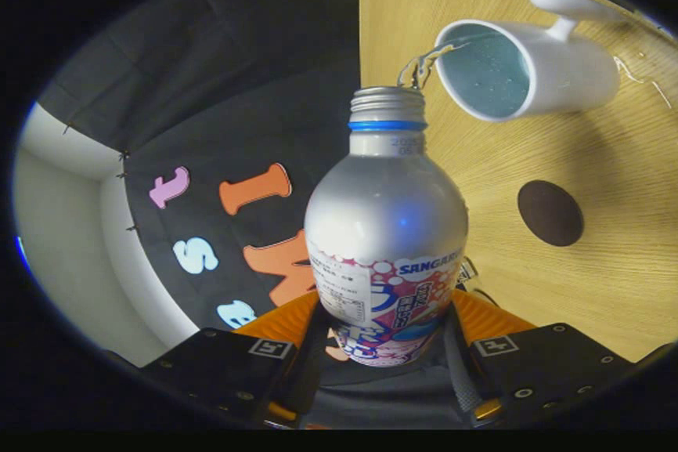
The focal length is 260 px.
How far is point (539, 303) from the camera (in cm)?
23.9
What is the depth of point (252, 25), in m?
0.43
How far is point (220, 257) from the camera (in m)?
0.71
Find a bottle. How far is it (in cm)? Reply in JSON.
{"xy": [385, 220], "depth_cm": 7.8}
